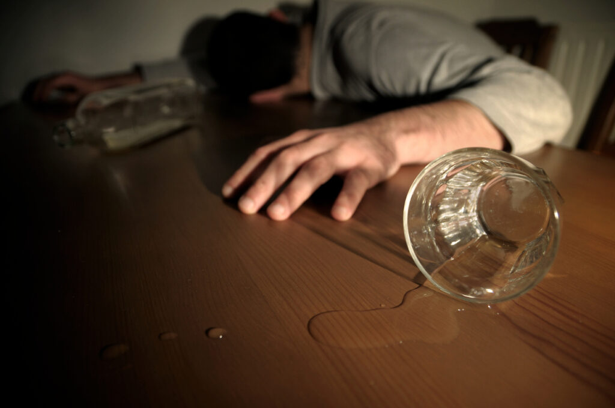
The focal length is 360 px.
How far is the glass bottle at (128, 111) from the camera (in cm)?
74.6
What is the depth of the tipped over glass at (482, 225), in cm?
29.7
